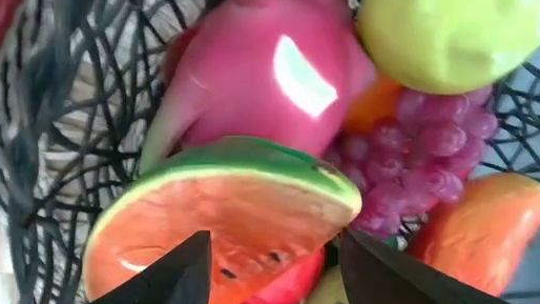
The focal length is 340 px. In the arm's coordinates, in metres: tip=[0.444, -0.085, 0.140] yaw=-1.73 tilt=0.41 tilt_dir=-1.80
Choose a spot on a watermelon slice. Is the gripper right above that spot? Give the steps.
Watermelon slice: at (217, 222)
Going straight down, the gripper lands at: (263, 232)
Offset right in the picture ~ -0.013 m
Offset up in the picture ~ 0.003 m
Picture right, in the arm's axes = (cos(yaw), sin(yaw)) = (cos(-1.73), sin(-1.73)) = (-0.159, -0.987)
Picture up, in the arm's axes = (-sin(yaw), cos(yaw)) = (0.987, -0.159)
Move = offset right * picture right + offset up * picture up = -0.013 * (-0.159, -0.987) + 0.003 * (0.987, -0.159) = (0.005, 0.012) m
Target = tip + move = (0.444, -0.085) + (0.005, 0.012) = (0.449, -0.073) m
Length of the move = sqrt(0.005**2 + 0.012**2) = 0.013 m
Lined up (within 0.02 m)? 0.013 < 0.02, so yes
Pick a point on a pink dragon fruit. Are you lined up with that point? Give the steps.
Pink dragon fruit: at (265, 73)
Going straight down, the gripper lands at: (263, 232)
Offset right in the picture ~ 0.017 m
Offset up in the picture ~ 0.049 m
Picture right, in the arm's axes = (cos(yaw), sin(yaw)) = (cos(-1.73), sin(-1.73)) = (-0.159, -0.987)
Picture up, in the arm's axes = (-sin(yaw), cos(yaw)) = (0.987, -0.159)
Move = offset right * picture right + offset up * picture up = 0.017 * (-0.159, -0.987) + 0.049 * (0.987, -0.159) = (0.046, -0.025) m
Target = tip + move = (0.444, -0.085) + (0.046, -0.025) = (0.490, -0.110) m
Length of the move = sqrt(0.046**2 + (-0.025)**2) = 0.052 m
Lined up (within 0.02 m)? 0.052 >= 0.02, so no
